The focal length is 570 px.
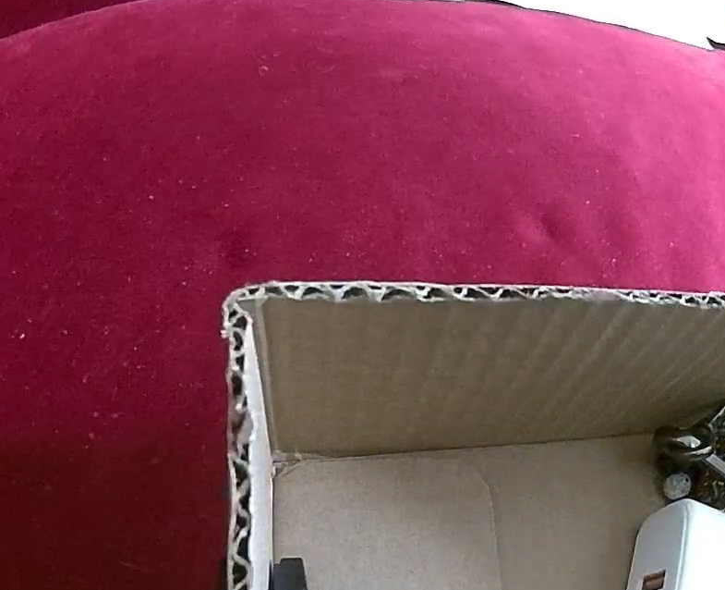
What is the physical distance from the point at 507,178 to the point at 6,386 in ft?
0.60

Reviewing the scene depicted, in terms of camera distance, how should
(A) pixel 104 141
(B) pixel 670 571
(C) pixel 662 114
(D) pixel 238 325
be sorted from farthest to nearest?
(C) pixel 662 114, (A) pixel 104 141, (B) pixel 670 571, (D) pixel 238 325

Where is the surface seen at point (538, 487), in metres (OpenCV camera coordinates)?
(0.048, 0.048, 0.139)

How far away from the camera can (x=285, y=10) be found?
27.3 centimetres

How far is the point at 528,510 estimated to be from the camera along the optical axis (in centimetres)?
13.6

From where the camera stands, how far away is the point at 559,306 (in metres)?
0.10

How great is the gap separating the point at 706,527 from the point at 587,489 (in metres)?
0.04

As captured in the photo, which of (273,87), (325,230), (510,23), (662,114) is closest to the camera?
(325,230)

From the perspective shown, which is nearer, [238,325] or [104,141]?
[238,325]

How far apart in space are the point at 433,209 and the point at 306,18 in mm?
144

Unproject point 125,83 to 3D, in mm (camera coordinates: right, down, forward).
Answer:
(-100, -100, 230)

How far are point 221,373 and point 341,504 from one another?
0.05 metres

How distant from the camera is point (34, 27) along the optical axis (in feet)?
0.97

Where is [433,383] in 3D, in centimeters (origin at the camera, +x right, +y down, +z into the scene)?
(1.4, 1.7, 11.3)

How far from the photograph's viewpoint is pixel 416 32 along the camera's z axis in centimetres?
26.5

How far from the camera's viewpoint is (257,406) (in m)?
0.08

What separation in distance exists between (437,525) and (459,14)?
261mm

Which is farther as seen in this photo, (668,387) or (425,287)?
(668,387)

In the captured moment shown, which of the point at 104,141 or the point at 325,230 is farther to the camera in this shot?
the point at 104,141

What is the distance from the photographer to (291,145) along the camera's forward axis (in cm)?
20.6

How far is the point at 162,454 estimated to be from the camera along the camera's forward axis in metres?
0.13

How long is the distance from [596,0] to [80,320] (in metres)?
0.35

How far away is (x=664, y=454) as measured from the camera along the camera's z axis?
0.14 meters
